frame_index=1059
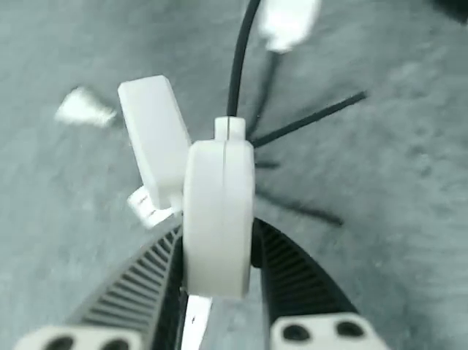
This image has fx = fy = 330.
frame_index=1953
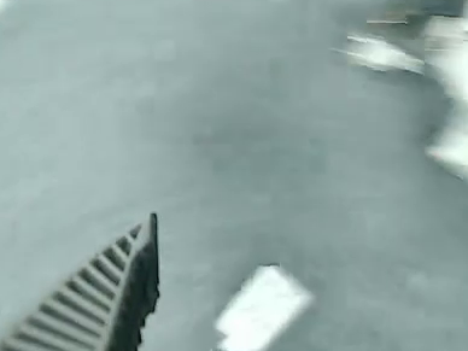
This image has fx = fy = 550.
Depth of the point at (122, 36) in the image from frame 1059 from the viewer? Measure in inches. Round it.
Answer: 8 inches.
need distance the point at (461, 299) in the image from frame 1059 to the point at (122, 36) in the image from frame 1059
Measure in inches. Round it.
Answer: 12 inches.
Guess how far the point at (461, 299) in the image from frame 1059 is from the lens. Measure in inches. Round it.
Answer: 10 inches.
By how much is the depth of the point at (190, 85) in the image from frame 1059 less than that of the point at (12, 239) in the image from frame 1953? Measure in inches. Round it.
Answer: 5 inches.
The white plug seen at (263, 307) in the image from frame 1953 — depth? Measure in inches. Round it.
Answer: 13 inches.
